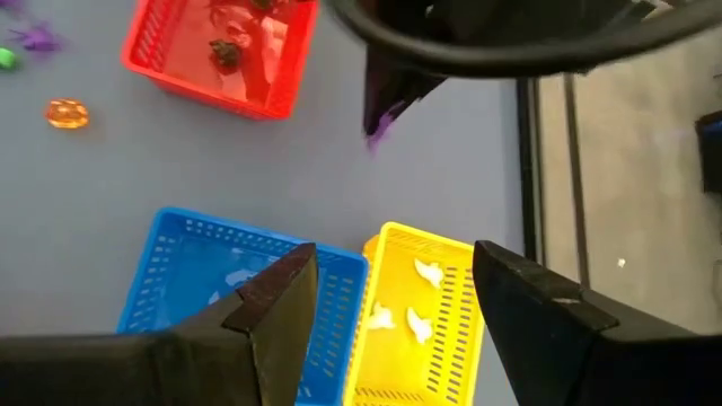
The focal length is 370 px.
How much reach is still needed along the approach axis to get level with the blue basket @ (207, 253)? approximately 6.3 in
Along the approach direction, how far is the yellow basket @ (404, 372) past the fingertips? approximately 6.6 in
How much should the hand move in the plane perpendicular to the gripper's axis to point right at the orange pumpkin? left 8.6 in, then up 0.9 in
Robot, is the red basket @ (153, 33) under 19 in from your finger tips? yes
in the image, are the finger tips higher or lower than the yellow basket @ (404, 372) higher
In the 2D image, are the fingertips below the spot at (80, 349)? no
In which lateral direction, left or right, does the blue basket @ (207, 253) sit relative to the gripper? left
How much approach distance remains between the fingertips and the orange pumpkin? approximately 6.5 in
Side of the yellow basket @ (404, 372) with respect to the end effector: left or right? right
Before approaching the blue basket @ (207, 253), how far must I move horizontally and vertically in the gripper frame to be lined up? left 5.2 in, then down 3.3 in
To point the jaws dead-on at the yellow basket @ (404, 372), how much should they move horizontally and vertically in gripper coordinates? right 1.2 in, then down 8.5 in
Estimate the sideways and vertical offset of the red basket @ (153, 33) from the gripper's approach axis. left 6.2 in, then up 3.0 in
